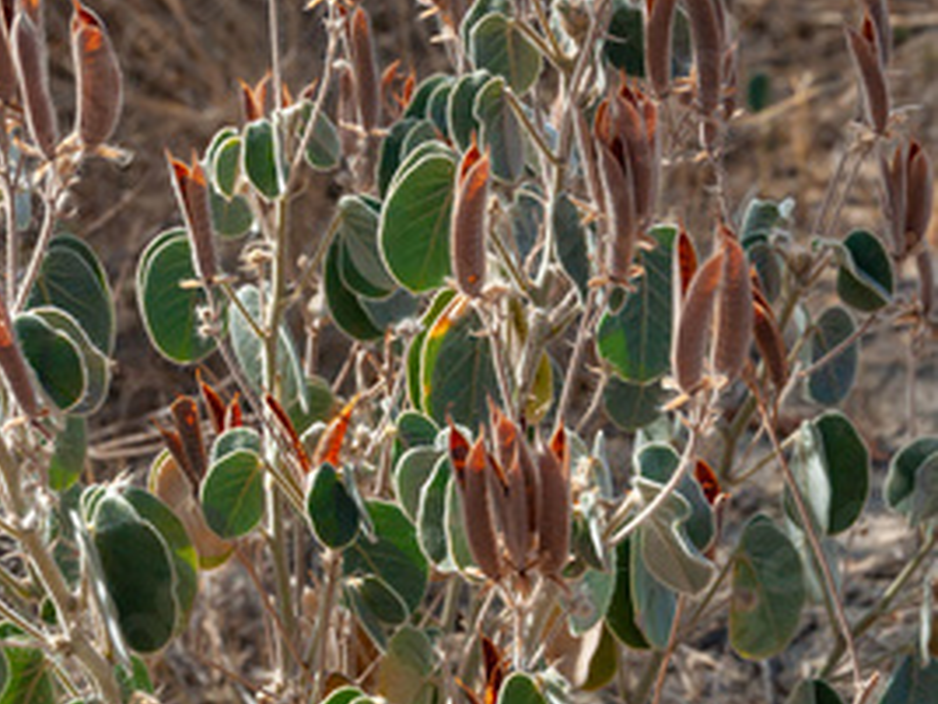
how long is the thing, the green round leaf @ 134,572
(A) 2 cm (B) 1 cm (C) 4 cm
C
